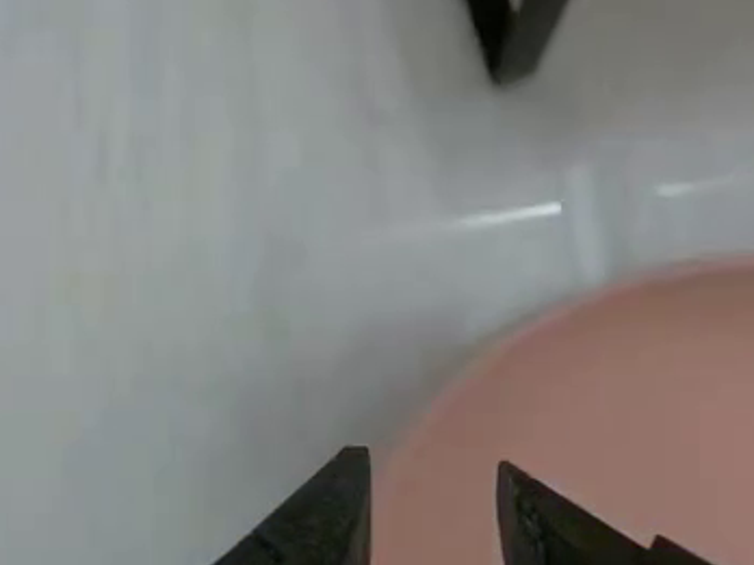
The side offset from the fingertips to the salmon plate @ 746,479 works out to 8 centimetres to the right.
To line up on the salmon plate @ 746,479, the camera view shows the gripper should go down.
The salmon plate @ 746,479 lies at roughly 17 centimetres from the camera.
